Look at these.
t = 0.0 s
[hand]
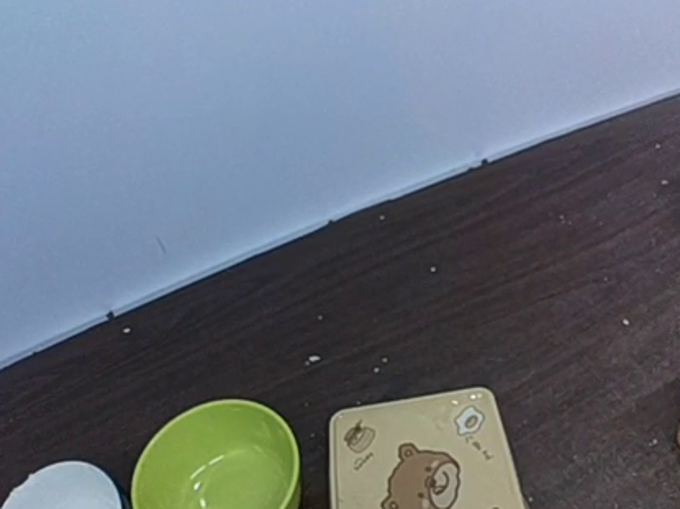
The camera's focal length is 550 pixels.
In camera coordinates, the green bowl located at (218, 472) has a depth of 357 millimeters.
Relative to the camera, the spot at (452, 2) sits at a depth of 551 millimeters.
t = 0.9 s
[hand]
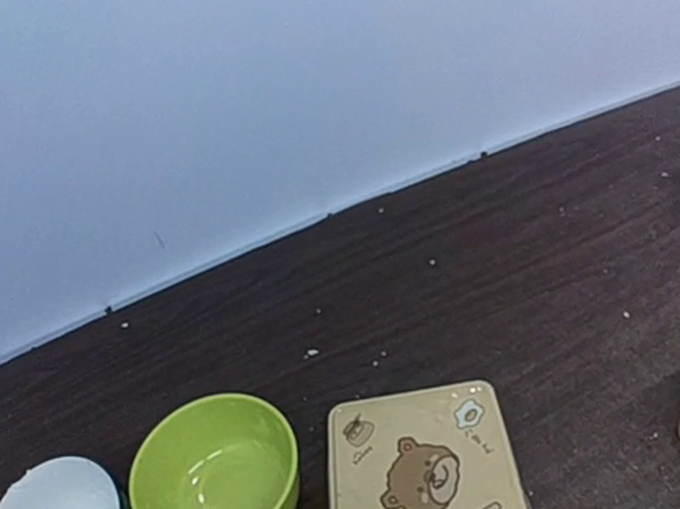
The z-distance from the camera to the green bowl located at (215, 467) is 356 millimeters.
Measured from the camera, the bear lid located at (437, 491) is 307 millimeters away.
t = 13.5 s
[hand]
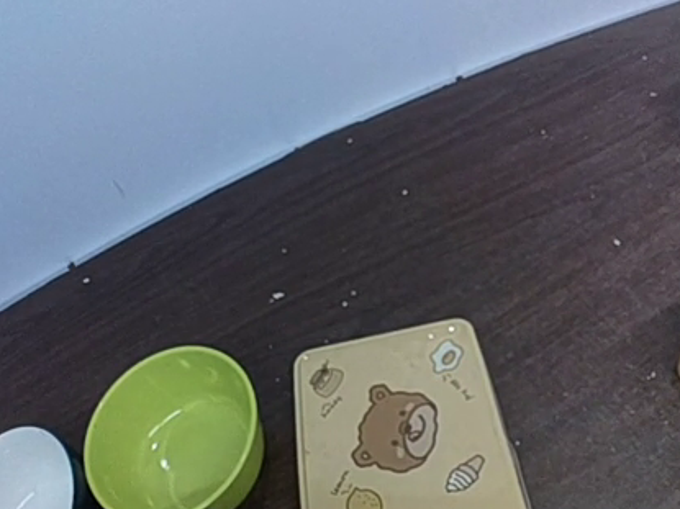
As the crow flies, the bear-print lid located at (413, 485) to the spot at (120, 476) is 173 millimeters.
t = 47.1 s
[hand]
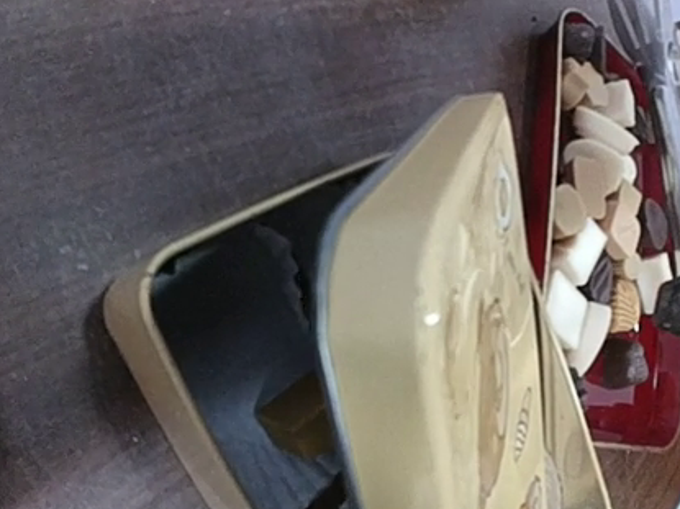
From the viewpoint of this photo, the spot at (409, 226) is 62 millimeters away.
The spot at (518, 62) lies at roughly 269 millimeters from the camera.
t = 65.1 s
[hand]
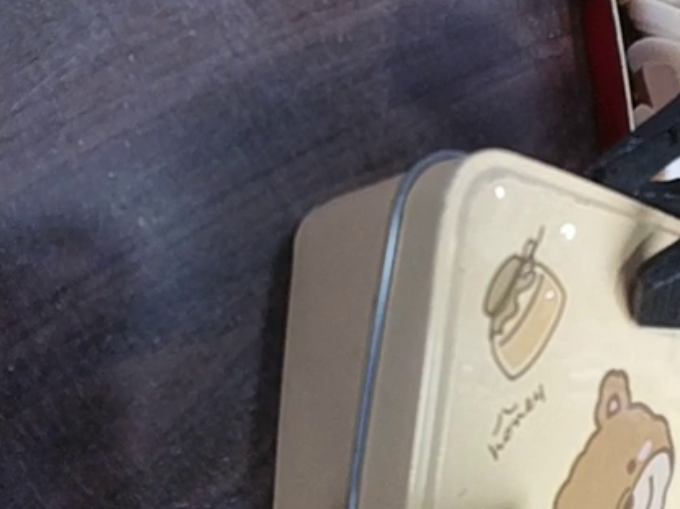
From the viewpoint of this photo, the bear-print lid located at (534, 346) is 90 millimeters away.
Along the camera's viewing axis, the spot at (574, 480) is 95 millimeters out.
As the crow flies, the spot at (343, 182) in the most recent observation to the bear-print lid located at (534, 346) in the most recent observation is 70 millimeters.
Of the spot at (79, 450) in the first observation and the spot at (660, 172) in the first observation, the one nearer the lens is the spot at (79, 450) in the first observation.
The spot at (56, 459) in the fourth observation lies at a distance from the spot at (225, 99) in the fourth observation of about 120 millimeters.
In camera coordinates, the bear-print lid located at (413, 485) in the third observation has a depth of 269 millimeters.
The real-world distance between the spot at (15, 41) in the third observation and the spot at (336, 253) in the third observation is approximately 339 millimeters.
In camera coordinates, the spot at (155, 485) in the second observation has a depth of 327 millimeters.
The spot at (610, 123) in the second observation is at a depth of 635 millimeters.
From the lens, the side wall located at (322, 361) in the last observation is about 106 millimeters away.
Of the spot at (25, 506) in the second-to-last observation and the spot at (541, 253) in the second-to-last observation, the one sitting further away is the spot at (541, 253) in the second-to-last observation.
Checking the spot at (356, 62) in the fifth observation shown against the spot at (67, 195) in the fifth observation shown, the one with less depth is the spot at (67, 195) in the fifth observation shown.
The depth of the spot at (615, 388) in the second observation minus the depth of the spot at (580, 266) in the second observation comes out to -105 millimeters.
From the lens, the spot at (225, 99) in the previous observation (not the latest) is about 174 millimeters away.
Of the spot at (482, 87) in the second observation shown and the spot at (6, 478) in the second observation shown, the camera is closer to the spot at (6, 478) in the second observation shown.
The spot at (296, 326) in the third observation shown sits 387 millimeters from the camera.
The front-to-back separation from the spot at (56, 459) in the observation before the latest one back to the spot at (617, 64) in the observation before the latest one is 174 millimeters.
